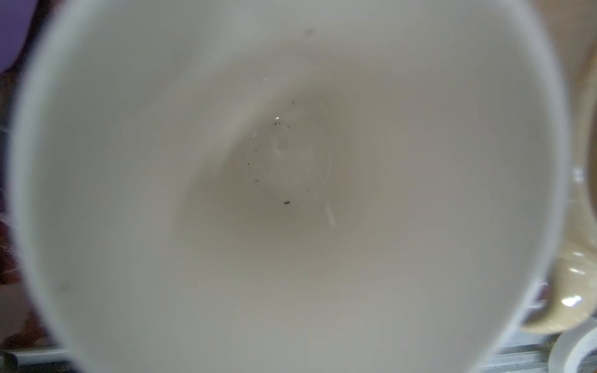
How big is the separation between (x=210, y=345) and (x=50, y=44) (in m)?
0.08

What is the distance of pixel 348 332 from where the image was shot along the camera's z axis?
0.07 meters

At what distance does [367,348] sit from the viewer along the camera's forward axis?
0.199 ft

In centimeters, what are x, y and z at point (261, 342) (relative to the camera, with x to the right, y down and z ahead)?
(-1.1, 4.6, 6.6)

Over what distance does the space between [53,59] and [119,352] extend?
0.222 feet

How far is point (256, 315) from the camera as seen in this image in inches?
2.98

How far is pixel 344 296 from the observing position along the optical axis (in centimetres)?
7.9

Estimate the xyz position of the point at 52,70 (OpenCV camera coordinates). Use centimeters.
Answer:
(-6.1, -2.7, 5.2)

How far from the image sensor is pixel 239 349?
0.205 ft

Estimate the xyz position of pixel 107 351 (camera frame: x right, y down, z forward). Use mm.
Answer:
(-41, 33, 45)

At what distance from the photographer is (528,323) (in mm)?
185

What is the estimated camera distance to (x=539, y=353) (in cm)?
19.4

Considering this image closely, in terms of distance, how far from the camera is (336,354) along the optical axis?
61 millimetres

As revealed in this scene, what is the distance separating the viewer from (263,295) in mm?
80
